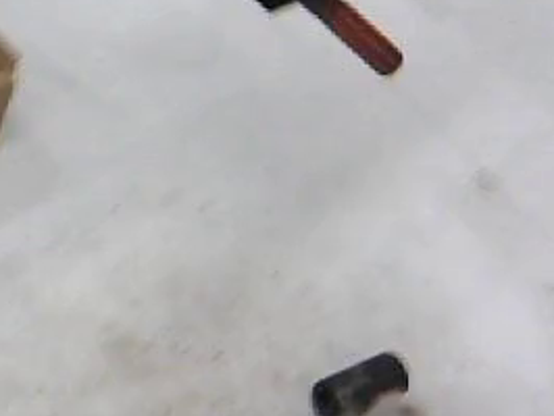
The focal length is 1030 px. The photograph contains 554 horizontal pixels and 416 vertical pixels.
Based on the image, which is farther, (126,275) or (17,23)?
(17,23)

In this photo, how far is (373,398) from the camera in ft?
1.217

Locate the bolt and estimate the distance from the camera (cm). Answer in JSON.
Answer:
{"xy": [338, 15], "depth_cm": 27.9}

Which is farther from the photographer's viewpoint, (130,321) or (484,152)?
(484,152)

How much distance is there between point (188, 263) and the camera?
395 millimetres

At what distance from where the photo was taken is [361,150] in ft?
1.563

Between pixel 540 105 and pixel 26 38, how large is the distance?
27.5 centimetres

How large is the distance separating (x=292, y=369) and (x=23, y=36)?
188mm

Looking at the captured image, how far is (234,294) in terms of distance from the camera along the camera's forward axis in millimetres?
392

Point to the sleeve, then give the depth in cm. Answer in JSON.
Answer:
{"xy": [359, 385], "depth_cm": 36.4}

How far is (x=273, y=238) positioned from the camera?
1.376ft

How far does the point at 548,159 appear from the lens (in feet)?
1.727

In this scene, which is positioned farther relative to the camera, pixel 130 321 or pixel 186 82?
pixel 186 82

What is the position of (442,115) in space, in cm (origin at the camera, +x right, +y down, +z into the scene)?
(8.4, -4.7, 52.0)

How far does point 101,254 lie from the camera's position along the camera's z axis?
38.3cm

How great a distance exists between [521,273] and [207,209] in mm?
147

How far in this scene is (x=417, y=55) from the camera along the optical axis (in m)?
0.548

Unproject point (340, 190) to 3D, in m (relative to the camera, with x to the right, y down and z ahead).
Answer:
(0.028, -0.008, 0.454)

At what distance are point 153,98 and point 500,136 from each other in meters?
0.185
